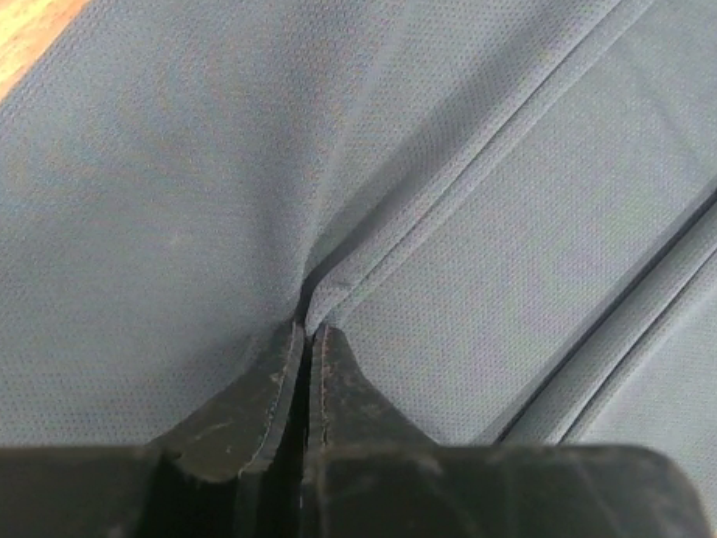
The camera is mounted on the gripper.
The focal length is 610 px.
the charcoal t-shirt near (223, 153) depth estimate (centimetres) = 13.8
point (339, 405) distance from lens (centimetres) = 9.3
estimated depth of point (403, 419) (centimetres) = 8.8
point (688, 257) camera distance (centimetres) = 18.0
viewer distance to point (510, 167) (centimetres) = 16.0
distance from point (475, 415) to the charcoal t-shirt near (223, 153) (centimetres) = 10.1
camera depth of point (244, 310) (centimetres) = 14.9
point (582, 238) depth (centimetres) = 17.1
